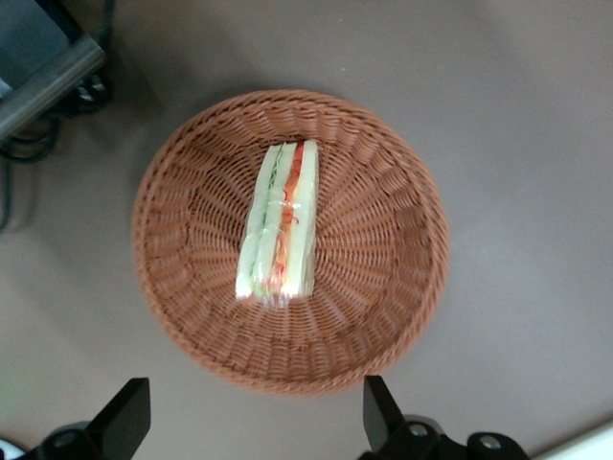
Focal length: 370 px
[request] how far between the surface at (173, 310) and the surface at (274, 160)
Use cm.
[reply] The surface at (173, 310) and the surface at (274, 160) sit about 18 cm from each other.
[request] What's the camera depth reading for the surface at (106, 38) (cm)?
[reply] In camera coordinates, the surface at (106, 38) has a depth of 35 cm.
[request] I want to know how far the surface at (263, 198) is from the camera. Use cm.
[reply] The surface at (263, 198) lies at roughly 31 cm from the camera.
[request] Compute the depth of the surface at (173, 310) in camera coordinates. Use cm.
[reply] Seen from the camera, the surface at (173, 310) lies at a depth of 37 cm.
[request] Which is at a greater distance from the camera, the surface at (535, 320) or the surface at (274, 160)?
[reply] Given the surface at (535, 320) and the surface at (274, 160), the farther one from the lens is the surface at (535, 320).
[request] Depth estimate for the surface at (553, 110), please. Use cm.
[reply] The distance between the lens and the surface at (553, 110) is 34 cm.
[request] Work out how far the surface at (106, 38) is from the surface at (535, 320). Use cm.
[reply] A straight line from the surface at (106, 38) to the surface at (535, 320) would be 51 cm long.
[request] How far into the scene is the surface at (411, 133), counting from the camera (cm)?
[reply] From where the picture was taken, the surface at (411, 133) is about 35 cm away.
